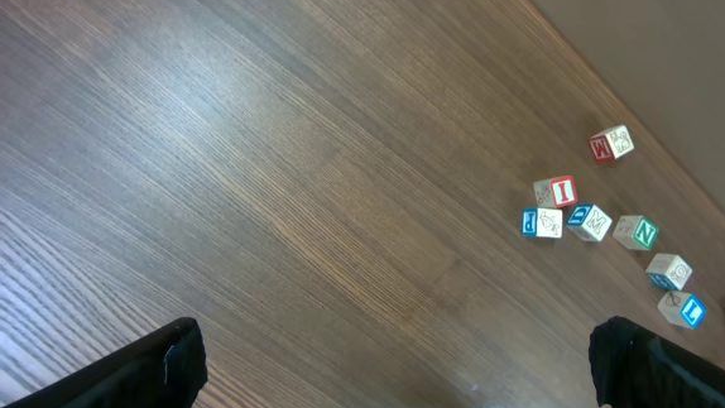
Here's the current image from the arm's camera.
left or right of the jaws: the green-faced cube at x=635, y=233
right
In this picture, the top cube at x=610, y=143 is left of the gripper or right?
right
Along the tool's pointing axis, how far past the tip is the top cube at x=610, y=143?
approx. 36.8 cm
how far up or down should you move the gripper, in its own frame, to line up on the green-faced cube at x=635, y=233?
down: 17.0 cm
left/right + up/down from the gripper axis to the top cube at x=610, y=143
right: 23.0 cm and down: 7.8 cm
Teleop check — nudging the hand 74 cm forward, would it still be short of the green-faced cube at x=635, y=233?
no
